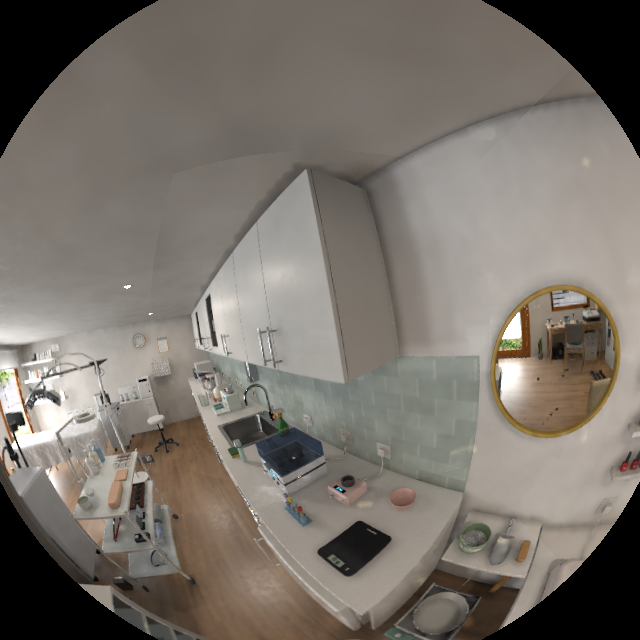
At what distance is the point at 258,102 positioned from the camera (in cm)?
31.2

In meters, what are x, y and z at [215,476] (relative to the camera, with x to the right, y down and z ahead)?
(-1.290, 1.932, 1.955)

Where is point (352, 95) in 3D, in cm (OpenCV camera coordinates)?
(8.1, -55.8, 32.3)

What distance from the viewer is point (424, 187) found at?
0.576 meters

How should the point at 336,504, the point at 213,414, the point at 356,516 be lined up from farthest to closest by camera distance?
the point at 213,414 → the point at 336,504 → the point at 356,516

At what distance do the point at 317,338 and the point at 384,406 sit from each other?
0.472m

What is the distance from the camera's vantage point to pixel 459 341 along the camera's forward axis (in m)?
0.584

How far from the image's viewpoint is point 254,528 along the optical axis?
1.194 metres

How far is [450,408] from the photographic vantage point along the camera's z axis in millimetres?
617

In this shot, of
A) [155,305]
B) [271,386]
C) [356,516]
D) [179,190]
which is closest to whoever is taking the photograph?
[179,190]

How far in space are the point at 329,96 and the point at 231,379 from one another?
3274 mm

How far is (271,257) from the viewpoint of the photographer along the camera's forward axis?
2.665ft

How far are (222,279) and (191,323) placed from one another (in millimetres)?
3410

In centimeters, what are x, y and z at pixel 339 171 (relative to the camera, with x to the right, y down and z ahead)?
(7.4, -56.3, 68.3)

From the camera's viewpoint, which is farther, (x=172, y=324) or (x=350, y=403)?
(x=172, y=324)

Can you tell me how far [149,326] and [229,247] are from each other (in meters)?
3.796

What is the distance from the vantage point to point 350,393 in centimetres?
101.1

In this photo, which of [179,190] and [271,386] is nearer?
[179,190]

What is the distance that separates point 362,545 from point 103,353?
201.79 inches

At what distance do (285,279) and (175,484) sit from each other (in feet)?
9.425

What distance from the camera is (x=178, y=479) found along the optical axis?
1.783 meters

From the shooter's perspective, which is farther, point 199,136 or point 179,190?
point 179,190

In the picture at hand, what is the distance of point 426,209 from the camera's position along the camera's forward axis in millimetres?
594
